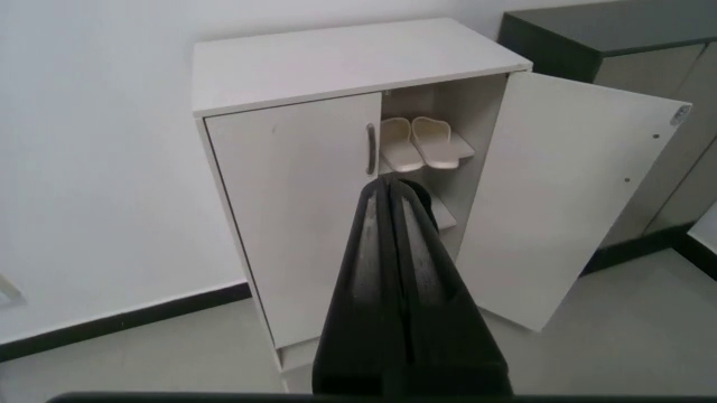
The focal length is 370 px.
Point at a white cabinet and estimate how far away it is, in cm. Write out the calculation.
Position in the image: (335, 62)
Edges: (227, 209), (669, 138)
Size in the image = √((669 − 227)² + (209 − 138)²) = 448 px
Physical size ≈ 67.9 cm
Depth = focal length × physical size ÷ size in the image = 370 × 67.9 ÷ 448 = 56.1 cm
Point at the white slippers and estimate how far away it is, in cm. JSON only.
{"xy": [426, 142], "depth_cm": 75.1}
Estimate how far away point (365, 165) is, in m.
0.592
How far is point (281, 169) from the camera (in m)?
0.540
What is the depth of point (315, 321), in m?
0.846
